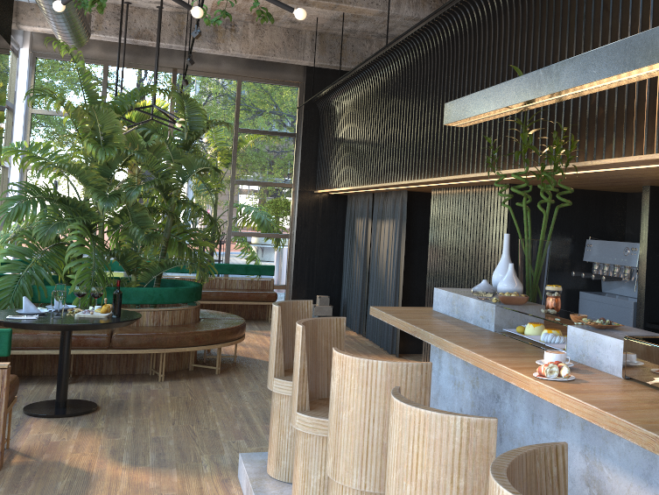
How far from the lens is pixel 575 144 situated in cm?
441

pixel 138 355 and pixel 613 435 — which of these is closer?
pixel 613 435

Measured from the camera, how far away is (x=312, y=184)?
1254 centimetres

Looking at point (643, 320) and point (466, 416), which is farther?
point (643, 320)

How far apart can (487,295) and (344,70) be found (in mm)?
8684

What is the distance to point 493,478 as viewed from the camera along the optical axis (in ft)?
5.23

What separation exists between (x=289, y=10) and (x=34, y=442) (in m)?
3.57

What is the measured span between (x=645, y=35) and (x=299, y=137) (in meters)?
9.88

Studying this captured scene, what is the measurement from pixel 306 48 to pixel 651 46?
926 centimetres

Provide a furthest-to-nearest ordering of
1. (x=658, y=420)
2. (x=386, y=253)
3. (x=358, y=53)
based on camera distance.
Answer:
1. (x=358, y=53)
2. (x=386, y=253)
3. (x=658, y=420)

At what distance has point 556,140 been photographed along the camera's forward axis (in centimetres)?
449

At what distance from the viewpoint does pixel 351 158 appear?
1037 cm

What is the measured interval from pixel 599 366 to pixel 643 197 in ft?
10.1

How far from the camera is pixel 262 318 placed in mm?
12537

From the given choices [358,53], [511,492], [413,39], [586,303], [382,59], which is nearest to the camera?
[511,492]

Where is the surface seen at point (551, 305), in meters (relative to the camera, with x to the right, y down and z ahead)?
(1.16, 0.31, 3.97)

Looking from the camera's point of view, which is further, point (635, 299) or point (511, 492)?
point (635, 299)

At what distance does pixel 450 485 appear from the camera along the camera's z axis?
212cm

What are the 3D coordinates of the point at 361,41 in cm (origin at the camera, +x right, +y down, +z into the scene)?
(49, -319, 1193)

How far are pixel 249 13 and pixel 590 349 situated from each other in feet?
29.1

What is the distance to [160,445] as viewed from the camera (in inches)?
224

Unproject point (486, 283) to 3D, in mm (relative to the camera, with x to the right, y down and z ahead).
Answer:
(923, 215, 4539)

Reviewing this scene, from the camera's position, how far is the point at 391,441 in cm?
231
